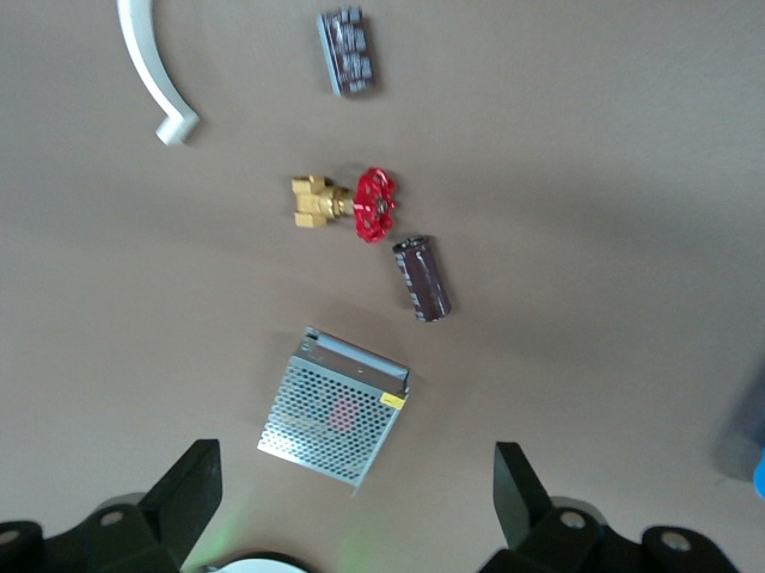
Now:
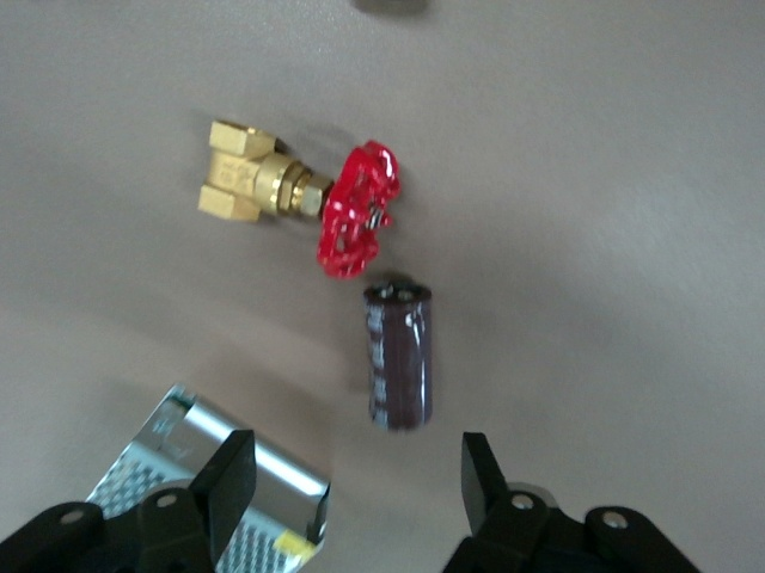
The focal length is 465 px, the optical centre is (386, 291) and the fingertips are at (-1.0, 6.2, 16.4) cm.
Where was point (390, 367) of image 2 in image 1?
[415, 285]
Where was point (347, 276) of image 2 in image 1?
[377, 240]
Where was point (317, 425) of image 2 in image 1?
[391, 334]
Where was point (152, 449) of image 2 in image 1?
[303, 358]
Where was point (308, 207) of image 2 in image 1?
[349, 210]
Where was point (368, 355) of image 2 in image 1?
[404, 281]
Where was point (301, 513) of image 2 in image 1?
[394, 385]
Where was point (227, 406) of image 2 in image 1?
[337, 334]
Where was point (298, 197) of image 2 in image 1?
[342, 206]
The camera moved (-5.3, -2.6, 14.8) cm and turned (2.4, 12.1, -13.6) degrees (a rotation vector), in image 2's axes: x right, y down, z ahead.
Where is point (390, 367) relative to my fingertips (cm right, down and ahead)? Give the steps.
Match in image 1: (415, 285)
Lens distortion: small
Without the rotation = (415, 285) rotated by (-2.4, -12.1, 13.6) degrees = (315, 300)
Disparity in x = 315 - 390 = -75 px
Pixels from centre = 315 - 386 = -71 px
Depth = (focal length · move right - pixels from centre · move ahead) / disparity = (465 · (-5.3) - (-71) · 14.8) / (-75) = (-2464.5 - (-1050.8)) / (-75) = -1413.7 / (-75) = 18.8 cm
Right of the camera = (x - centre x) · depth / focal length = (390 - 386) · 18.8 / 465 = 0.2 cm
Down from the camera = (y - centre y) · depth / focal length = (367 - 291) · 18.8 / 465 = 3.1 cm
Offset = (right, down, depth) - fingertips = (0.2, 3.1, 18.8) - (-1.0, 6.2, 16.4) = (1.2, -3.1, 2.4) cm
Between the fingers? no
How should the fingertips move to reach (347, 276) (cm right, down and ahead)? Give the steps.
Match in image 1: (377, 240)
Lens distortion: small
Without the rotation = (377, 240) rotated by (-2.4, -12.1, 13.6) degrees = (288, 246)
Disparity in x = 288 - 347 = -59 px
Pixels from centre = 288 - 386 = -98 px
Depth = (focal length · move right - pixels from centre · move ahead) / disparity = (465 · (-5.3) - (-98) · 14.8) / (-59) = (-2464.5 - (-1450.4)) / (-59) = -1014.1 / (-59) = 17.2 cm
Right of the camera = (x - centre x) · depth / focal length = (347 - 386) · 17.2 / 465 = -1.4 cm
Down from the camera = (y - centre y) · depth / focal length = (276 - 291) · 17.2 / 465 = -0.6 cm
Offset = (right, down, depth) - fingertips = (-1.4, -0.6, 17.2) - (-1.0, 6.2, 16.4) = (-0.4, -6.8, 0.8) cm
Between the fingers? no
